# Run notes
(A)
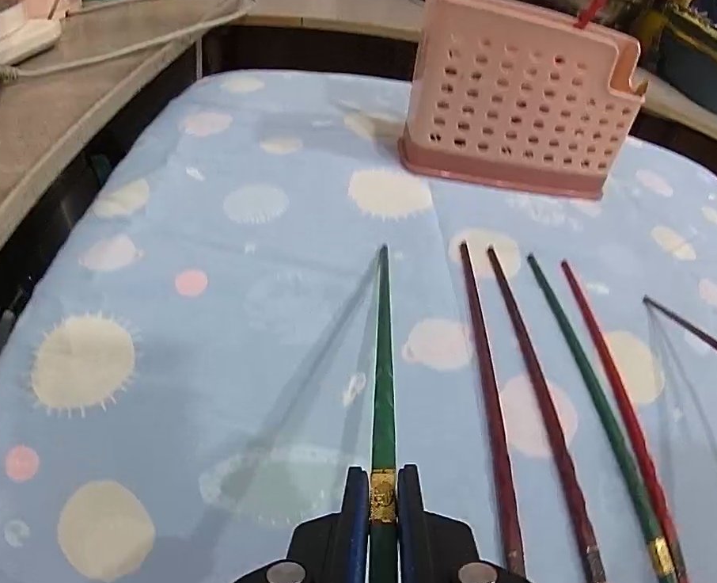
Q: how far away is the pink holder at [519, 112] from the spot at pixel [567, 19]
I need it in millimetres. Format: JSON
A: {"value_mm": 107}
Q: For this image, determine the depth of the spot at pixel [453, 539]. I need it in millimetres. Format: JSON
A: {"value_mm": 82}
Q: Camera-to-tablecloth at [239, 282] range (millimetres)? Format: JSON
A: {"value_mm": 279}
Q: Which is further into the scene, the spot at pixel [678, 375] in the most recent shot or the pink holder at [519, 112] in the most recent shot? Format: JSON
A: {"value": "pink holder at [519, 112] in the most recent shot"}
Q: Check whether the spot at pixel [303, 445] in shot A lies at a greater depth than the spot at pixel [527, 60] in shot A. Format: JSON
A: {"value": false}
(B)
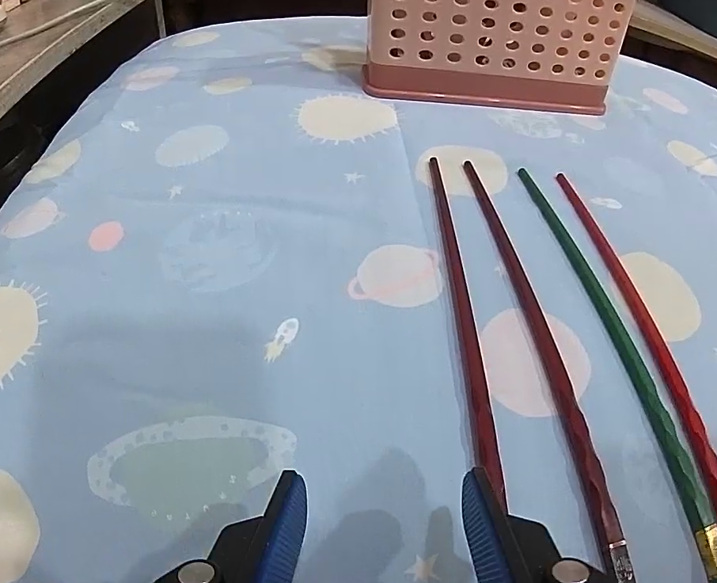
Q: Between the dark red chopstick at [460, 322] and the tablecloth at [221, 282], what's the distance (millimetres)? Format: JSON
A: {"value_mm": 100}
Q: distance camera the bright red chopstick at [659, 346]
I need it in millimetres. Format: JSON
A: {"value_mm": 179}
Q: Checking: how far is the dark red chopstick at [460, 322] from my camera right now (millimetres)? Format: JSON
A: {"value_mm": 187}
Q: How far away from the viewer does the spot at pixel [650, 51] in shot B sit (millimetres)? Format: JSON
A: {"value_mm": 610}
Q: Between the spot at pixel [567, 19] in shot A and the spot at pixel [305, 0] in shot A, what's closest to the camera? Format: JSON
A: {"value": "spot at pixel [567, 19] in shot A"}
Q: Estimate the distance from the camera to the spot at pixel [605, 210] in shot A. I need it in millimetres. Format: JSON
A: {"value_mm": 389}
